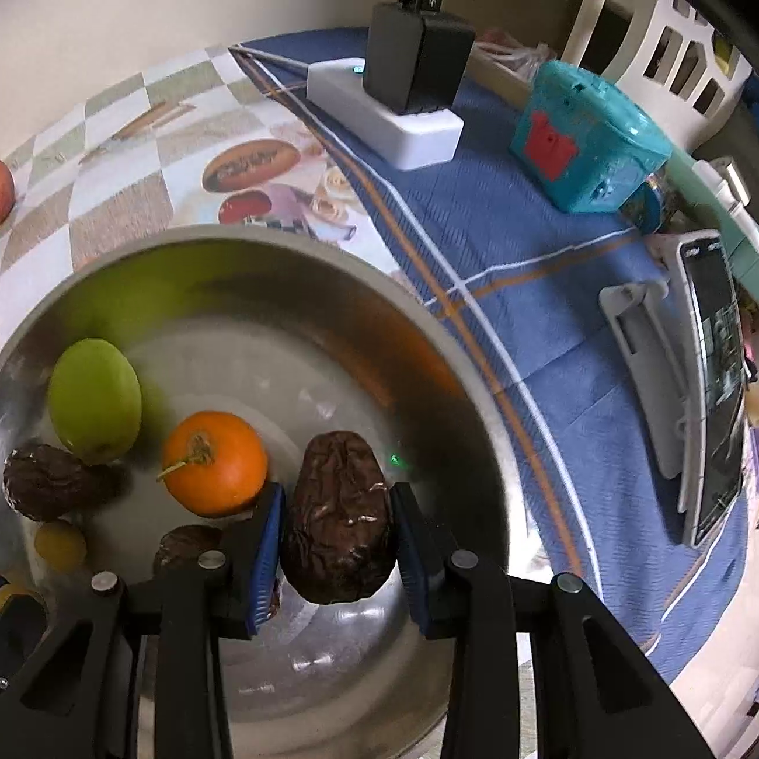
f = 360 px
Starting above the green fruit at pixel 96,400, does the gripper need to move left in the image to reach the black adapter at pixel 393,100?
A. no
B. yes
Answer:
A
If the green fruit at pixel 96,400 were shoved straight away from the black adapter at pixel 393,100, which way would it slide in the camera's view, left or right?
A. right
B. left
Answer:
B
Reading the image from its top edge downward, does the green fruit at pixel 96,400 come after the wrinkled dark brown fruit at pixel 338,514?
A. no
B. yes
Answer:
A
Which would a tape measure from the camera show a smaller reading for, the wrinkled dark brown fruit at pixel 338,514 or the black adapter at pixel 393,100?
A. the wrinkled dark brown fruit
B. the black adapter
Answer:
A
